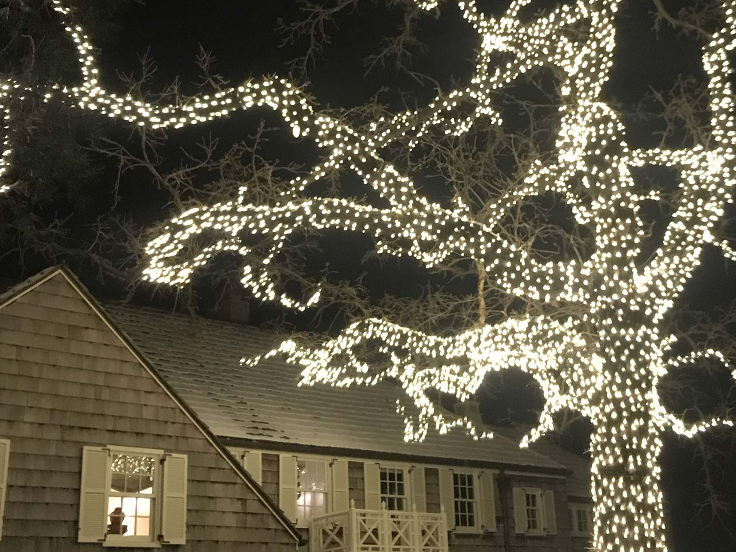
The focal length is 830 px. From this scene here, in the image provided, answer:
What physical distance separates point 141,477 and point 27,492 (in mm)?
1795

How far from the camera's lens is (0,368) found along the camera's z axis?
35.2ft

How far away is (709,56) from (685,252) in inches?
99.8

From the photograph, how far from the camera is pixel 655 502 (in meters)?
10.4

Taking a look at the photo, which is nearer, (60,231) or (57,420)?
(57,420)

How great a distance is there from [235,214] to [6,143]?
3506mm

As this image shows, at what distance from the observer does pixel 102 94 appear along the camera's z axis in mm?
10507

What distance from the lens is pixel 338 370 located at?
42.1ft

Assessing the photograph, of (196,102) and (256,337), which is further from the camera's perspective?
(256,337)

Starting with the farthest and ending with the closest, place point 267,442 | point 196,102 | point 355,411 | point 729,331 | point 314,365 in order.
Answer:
point 729,331
point 355,411
point 267,442
point 314,365
point 196,102

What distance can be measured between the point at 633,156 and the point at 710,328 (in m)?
2.96

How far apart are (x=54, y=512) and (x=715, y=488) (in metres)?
32.6

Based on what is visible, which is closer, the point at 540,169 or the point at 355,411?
the point at 540,169

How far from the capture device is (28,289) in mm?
11219

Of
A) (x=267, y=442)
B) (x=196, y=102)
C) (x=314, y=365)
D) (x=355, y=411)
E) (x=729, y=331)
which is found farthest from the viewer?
(x=729, y=331)

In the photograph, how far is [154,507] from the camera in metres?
11.8

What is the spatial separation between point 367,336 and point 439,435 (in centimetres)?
761

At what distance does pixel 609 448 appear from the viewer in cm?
1060

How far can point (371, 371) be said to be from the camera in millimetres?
19876

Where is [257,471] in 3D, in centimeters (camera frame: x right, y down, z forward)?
(-204, 362, 1520)

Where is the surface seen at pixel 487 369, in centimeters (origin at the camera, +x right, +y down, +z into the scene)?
(178, 140, 1248)

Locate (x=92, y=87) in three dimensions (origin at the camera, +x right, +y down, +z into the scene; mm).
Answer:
(-3511, -2401, 10425)

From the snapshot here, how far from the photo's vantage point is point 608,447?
1063 cm
